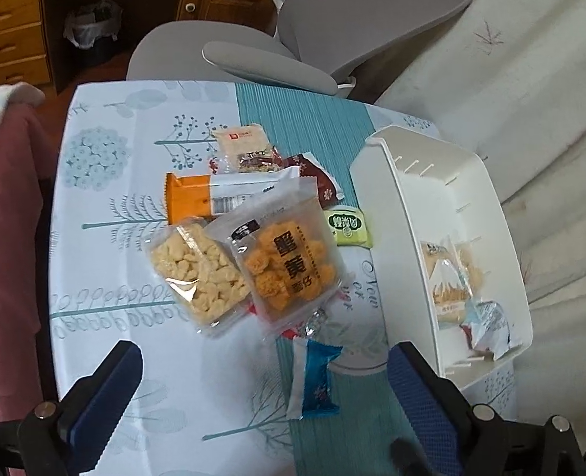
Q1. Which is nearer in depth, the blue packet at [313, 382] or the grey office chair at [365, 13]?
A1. The blue packet

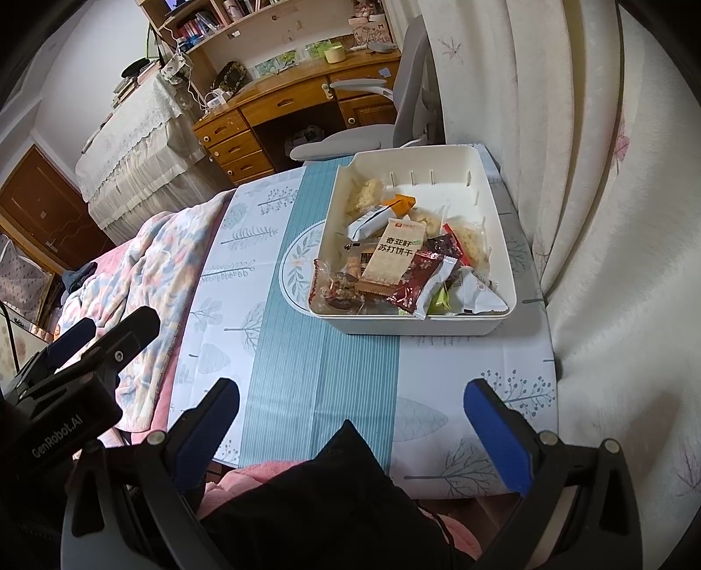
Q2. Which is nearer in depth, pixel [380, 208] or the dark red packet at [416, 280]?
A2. The dark red packet at [416, 280]

